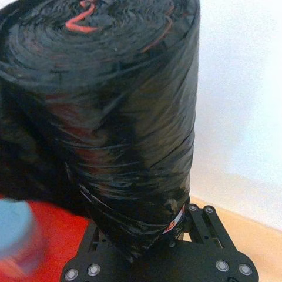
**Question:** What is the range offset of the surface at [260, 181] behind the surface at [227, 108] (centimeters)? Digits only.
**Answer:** 2.5

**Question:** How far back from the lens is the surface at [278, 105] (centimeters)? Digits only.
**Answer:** 13.5

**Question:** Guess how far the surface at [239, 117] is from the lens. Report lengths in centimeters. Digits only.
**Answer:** 15.1

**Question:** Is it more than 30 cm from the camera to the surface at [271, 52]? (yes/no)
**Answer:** No

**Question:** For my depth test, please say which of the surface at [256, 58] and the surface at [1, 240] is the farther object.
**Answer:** surface at [1, 240]

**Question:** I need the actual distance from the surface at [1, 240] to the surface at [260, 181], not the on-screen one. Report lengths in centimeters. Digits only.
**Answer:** 20.8

